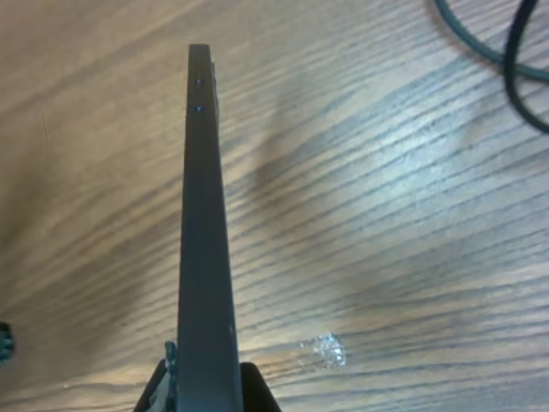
Let me check the distance from the point at (x=478, y=195) to the point at (x=259, y=327). Answer in millimeters. Digits only.
Answer: 141
How far back from the lens is the point at (x=259, y=327)? Answer in millimeters. Digits only.
Answer: 282
Measure the point at (x=413, y=295) to the point at (x=78, y=316), straight line. Answer in millimeters. Digits only.
Answer: 219
So how far away from us is the point at (x=213, y=281) in this picture? Answer in millimeters. Digits only.
Answer: 81
